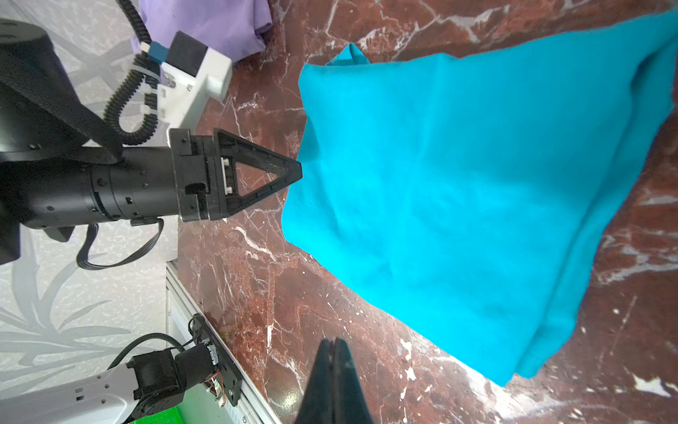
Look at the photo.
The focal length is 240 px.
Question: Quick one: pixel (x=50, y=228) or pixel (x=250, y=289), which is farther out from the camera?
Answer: pixel (x=250, y=289)

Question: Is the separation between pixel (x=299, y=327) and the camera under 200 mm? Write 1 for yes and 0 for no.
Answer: 0

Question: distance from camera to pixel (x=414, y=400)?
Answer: 216 mm

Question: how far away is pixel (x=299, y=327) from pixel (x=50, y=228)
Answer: 254 mm

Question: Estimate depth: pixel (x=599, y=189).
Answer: 123 mm

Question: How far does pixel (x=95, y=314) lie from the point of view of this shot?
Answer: 595 mm

